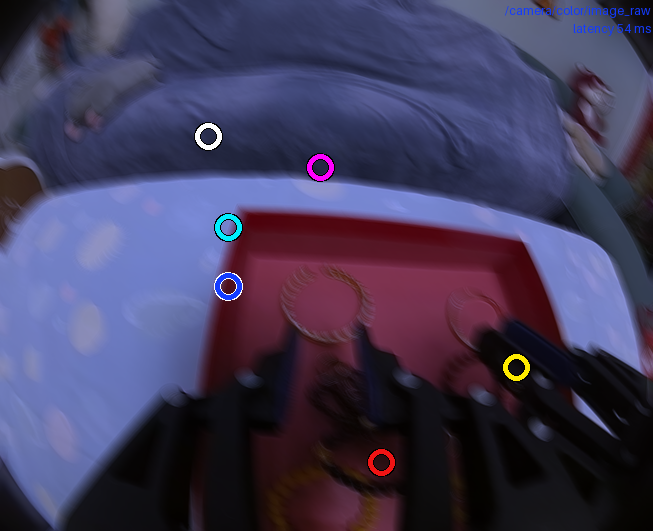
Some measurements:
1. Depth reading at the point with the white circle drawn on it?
0.544m
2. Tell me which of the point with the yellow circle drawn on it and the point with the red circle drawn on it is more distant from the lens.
the point with the red circle drawn on it
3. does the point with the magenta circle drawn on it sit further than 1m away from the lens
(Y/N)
N
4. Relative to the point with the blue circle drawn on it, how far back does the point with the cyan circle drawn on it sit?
0.076m
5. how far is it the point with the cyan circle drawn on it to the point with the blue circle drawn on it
0.094m
